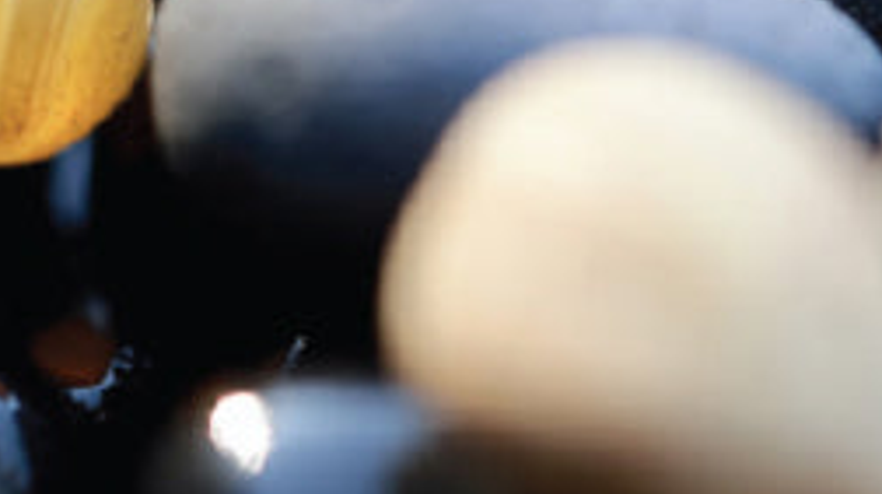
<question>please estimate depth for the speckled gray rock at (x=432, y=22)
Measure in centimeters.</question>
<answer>13.0</answer>
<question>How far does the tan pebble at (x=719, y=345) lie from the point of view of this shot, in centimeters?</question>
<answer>11.0</answer>
